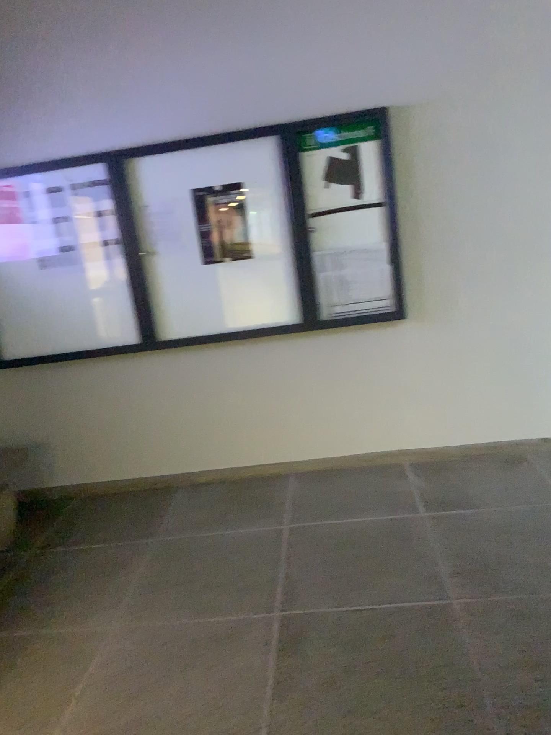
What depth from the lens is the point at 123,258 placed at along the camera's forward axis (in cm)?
349

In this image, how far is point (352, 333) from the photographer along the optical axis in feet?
11.5

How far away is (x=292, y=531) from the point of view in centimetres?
299

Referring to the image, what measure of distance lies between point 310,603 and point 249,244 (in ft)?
6.33

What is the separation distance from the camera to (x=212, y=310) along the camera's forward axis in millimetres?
3541

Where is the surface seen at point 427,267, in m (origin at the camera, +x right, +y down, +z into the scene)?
(0.86, -0.52, 3.40)

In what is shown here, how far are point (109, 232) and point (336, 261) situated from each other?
1.30m

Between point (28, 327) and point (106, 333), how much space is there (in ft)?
1.57

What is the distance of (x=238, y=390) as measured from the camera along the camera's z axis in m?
3.64

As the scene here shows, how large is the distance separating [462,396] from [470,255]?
2.65 feet

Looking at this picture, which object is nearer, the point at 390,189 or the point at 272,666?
the point at 272,666

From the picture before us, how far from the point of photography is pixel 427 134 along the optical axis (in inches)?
128

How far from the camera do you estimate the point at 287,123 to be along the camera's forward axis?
129 inches

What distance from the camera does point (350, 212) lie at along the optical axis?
3.35 metres

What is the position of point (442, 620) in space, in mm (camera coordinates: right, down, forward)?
(607, 942, 2203)

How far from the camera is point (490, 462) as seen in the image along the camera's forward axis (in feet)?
11.2

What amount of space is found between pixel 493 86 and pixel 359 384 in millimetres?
1743

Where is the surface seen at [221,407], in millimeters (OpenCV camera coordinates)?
(-321, 291, 3672)

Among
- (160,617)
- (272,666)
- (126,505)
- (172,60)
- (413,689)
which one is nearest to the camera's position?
(413,689)

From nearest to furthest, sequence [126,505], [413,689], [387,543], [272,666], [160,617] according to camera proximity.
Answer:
[413,689]
[272,666]
[160,617]
[387,543]
[126,505]

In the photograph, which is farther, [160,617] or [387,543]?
[387,543]

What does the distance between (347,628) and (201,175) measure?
240 centimetres

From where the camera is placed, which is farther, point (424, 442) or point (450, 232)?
point (424, 442)
